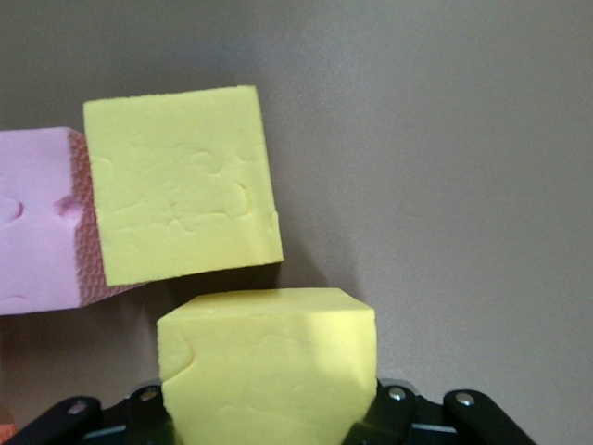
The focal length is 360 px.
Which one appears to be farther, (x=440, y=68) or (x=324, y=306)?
(x=440, y=68)

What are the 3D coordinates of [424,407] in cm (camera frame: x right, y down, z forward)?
(3.7, 5.4, 10.5)

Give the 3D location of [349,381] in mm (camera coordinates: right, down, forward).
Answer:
(15, 46, 104)

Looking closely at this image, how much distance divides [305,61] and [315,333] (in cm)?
13.9

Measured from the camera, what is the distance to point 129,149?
116mm

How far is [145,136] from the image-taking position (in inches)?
4.57

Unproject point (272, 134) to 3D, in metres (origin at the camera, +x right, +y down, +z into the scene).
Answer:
(-0.013, -0.045, 0.180)

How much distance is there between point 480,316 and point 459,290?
0.017m

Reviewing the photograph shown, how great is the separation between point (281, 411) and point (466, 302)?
121 millimetres

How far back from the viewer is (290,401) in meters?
0.102

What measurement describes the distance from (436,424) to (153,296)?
0.437 feet

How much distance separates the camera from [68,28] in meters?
0.177

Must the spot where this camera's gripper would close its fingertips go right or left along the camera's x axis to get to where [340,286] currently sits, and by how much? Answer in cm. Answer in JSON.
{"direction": "right", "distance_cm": 3.2}

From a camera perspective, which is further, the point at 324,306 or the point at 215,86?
the point at 215,86

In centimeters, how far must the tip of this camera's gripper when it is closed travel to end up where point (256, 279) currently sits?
3.6

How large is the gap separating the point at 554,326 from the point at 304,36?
19.7 centimetres

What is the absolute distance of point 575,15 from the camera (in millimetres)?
190

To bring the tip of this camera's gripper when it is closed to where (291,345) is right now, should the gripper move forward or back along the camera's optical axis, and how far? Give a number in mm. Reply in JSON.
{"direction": "back", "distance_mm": 62}

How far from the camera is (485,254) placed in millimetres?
183

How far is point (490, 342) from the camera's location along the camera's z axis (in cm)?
18.1

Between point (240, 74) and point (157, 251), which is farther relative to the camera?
point (240, 74)

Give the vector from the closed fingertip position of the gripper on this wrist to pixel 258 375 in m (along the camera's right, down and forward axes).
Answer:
(0.000, -0.017, -0.063)

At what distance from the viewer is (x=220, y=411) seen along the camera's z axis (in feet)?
0.330

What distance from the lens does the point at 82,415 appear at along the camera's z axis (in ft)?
0.328

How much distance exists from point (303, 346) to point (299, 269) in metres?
0.077
